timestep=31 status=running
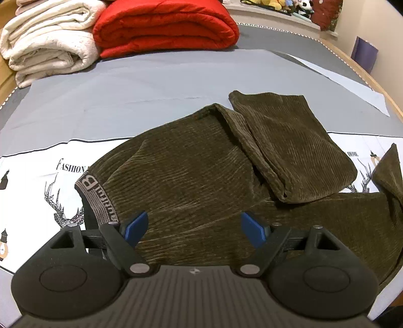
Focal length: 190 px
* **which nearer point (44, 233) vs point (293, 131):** point (44, 233)
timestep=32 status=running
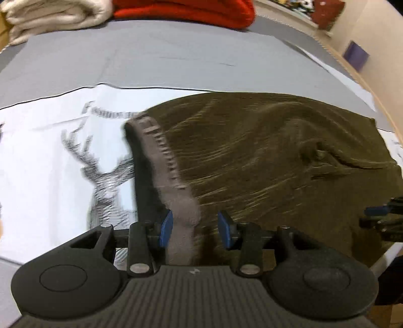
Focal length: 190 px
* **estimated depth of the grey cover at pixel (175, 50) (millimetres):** 424
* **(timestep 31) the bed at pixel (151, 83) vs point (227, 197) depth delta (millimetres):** 203
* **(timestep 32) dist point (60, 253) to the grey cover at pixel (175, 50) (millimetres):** 505
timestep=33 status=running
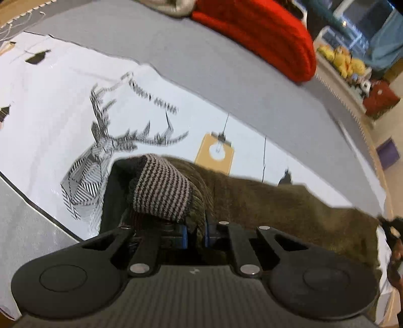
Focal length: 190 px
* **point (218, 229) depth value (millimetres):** 104
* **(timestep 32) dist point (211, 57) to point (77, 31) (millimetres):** 527
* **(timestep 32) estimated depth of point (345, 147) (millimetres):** 347
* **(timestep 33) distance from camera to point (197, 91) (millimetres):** 354
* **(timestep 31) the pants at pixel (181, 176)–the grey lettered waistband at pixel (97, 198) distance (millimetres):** 143
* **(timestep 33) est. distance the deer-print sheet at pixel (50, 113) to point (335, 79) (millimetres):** 1499
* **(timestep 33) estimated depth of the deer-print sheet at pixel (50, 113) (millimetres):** 206
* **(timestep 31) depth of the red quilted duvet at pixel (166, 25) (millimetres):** 520
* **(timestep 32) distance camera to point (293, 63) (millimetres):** 559
